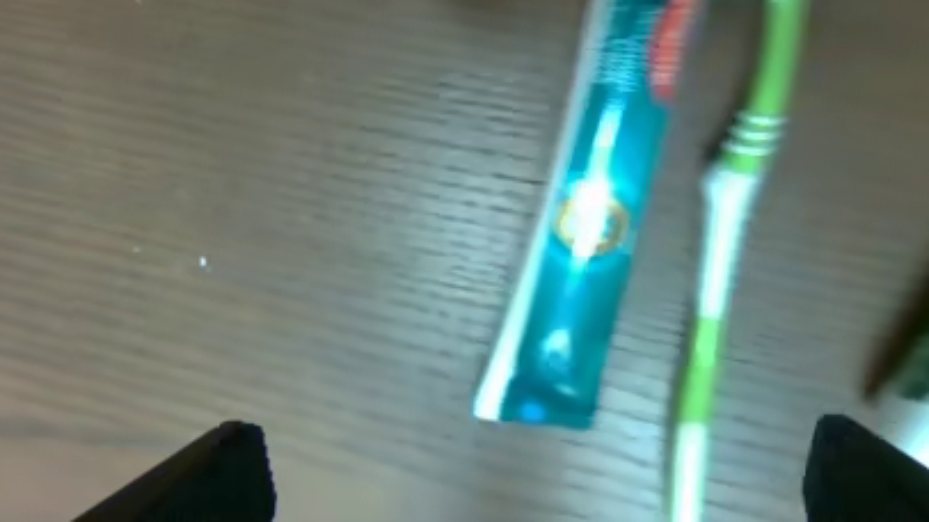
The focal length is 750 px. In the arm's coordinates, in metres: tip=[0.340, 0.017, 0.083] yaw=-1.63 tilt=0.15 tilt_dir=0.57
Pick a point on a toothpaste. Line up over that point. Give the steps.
Toothpaste: pixel (605, 170)
Going straight down, the gripper lands at: (545, 226)
Gap right in the picture ≈ 0.013 m
Gap up in the picture ≈ 0.015 m
Picture right, in the arm's axes = (cos(yaw), sin(yaw)) = (cos(-1.63), sin(-1.63)) = (-0.059, -0.998)
Picture up, in the arm's axes = (-sin(yaw), cos(yaw)) = (0.998, -0.059)
Move = gap right · picture right + gap up · picture up = 0.013 · (-0.059, -0.998) + 0.015 · (0.998, -0.059) = (0.014, -0.014) m
New position = tip + move = (0.340, 0.017) + (0.014, -0.014) = (0.354, 0.003) m
Length of the move = √(0.014² + (-0.014)²) = 0.01980 m
Lined up already (within 0.02 m)? 0.01980 < 0.02, so yes
